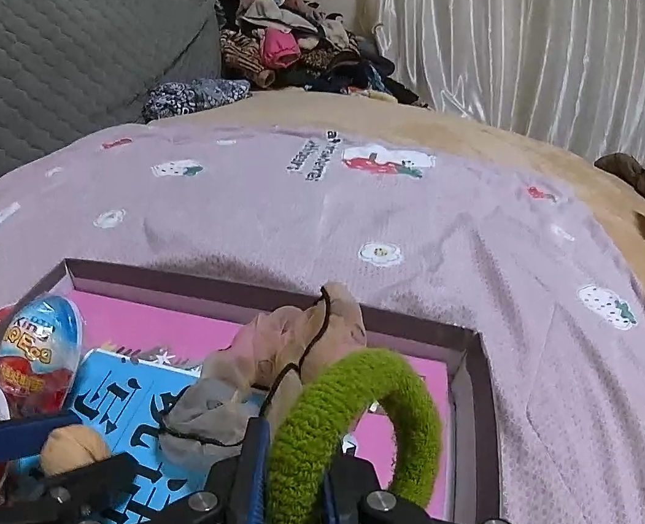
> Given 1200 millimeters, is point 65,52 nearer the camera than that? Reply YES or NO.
YES
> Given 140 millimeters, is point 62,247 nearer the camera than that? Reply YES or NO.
NO
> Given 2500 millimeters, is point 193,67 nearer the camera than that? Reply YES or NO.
YES
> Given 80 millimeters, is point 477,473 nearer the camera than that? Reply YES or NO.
NO
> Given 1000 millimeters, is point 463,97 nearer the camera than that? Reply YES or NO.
NO
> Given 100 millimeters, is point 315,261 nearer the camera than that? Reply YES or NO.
NO
